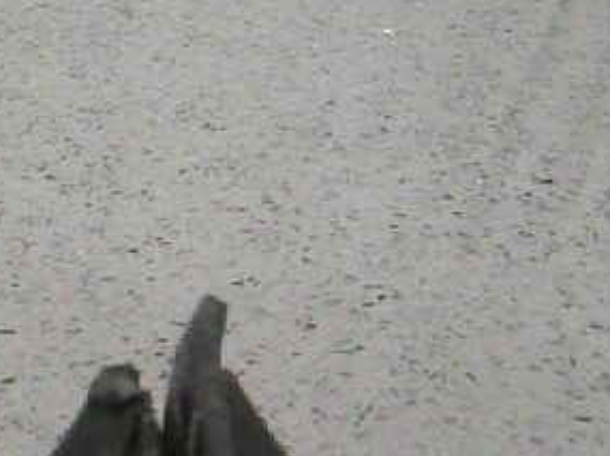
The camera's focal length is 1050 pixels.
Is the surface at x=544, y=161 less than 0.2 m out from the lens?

No.

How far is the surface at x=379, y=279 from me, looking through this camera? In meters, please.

0.239

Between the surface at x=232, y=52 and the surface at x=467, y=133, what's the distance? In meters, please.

0.081

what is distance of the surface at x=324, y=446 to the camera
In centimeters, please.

19.3

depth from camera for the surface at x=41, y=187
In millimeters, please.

255

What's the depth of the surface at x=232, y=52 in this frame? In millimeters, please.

335

